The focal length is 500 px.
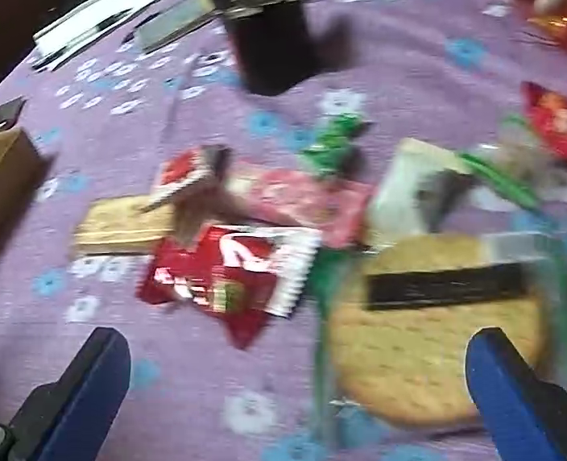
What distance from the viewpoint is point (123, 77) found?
447mm

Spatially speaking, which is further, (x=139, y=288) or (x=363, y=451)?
(x=139, y=288)

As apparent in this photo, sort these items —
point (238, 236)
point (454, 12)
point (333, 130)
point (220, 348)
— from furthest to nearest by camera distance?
point (454, 12), point (333, 130), point (238, 236), point (220, 348)

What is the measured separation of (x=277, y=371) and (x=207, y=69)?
0.275 metres

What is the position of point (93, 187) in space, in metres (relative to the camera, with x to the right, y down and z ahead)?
(-0.131, -0.028, 0.323)

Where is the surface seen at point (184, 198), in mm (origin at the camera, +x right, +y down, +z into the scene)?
(-50, -16, 247)

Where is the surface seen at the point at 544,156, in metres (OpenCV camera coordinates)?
(0.114, -0.031, 0.193)

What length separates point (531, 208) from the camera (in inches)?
7.29

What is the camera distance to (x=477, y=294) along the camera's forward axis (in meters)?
0.159

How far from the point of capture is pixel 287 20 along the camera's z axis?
293 mm

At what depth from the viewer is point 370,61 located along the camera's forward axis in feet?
1.003

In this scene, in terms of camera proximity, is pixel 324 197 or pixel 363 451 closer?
pixel 363 451

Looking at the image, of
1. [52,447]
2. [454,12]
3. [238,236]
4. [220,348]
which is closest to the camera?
[52,447]

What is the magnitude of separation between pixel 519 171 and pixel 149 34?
43.1 cm

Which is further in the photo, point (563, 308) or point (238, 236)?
point (238, 236)

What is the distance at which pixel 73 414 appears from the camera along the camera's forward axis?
83 millimetres

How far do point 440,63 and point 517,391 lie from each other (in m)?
0.235

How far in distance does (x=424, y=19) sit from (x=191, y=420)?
0.941 feet

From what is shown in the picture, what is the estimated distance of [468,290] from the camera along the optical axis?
0.530 ft

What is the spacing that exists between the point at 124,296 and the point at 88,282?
0.107 ft

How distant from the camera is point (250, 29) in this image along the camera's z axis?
11.52 inches

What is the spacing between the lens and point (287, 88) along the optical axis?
0.316m

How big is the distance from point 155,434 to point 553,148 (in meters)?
0.208
